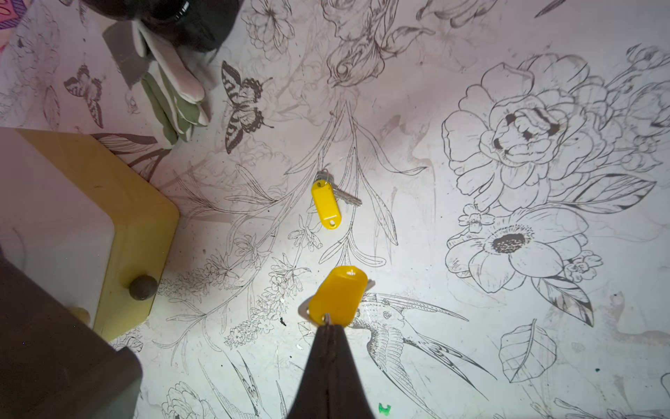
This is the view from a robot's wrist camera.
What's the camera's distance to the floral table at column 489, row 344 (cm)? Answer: 21.1
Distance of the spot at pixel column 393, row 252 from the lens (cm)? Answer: 22.6
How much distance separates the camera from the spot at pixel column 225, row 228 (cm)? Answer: 28.9
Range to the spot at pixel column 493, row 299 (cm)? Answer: 20.5
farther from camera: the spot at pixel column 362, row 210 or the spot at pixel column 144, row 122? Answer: spot at pixel column 144, row 122
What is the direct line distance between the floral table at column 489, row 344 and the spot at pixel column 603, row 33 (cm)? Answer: 23.7
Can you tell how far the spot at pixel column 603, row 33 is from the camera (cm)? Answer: 16.3
